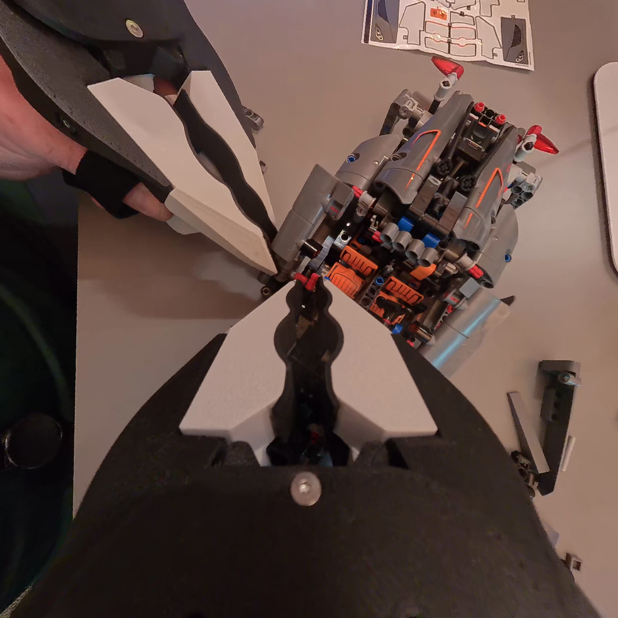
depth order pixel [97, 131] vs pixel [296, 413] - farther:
pixel [296, 413]
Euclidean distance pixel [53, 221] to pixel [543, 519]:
42.1cm
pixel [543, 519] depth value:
16.8cm
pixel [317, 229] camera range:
14.5cm
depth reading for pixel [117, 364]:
16.9cm
